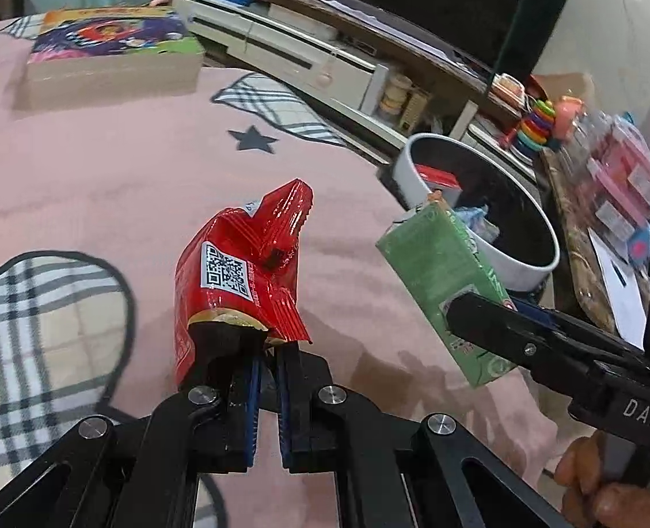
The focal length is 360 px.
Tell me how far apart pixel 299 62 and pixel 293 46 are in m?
0.072

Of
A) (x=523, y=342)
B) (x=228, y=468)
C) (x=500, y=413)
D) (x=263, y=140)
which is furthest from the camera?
(x=263, y=140)

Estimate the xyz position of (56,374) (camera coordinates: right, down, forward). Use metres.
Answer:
(-0.121, 0.055, 0.125)

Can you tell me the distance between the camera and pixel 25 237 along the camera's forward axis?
154mm

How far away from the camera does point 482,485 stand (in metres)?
0.058

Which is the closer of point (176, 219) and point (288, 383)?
point (288, 383)

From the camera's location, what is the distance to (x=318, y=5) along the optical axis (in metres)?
1.169

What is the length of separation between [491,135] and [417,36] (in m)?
0.494

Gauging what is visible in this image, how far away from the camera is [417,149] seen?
0.364 metres

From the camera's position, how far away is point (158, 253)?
0.620ft

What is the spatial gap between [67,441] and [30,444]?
9.5 centimetres

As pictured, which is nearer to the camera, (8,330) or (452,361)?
(8,330)

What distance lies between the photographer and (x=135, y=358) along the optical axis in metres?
0.148

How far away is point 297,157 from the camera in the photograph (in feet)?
0.978

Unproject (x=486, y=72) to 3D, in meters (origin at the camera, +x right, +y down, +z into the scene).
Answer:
(0.674, -0.723, 1.152)

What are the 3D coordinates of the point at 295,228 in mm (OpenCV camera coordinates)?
(-10, -13, 124)

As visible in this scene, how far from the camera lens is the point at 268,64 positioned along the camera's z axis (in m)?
1.360

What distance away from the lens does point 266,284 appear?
0.106 meters

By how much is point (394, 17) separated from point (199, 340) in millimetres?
1523

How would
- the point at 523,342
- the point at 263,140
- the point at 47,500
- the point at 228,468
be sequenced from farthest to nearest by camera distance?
1. the point at 263,140
2. the point at 523,342
3. the point at 228,468
4. the point at 47,500

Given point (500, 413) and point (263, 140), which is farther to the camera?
point (263, 140)

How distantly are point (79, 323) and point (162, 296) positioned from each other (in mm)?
47

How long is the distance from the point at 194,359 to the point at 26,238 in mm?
156
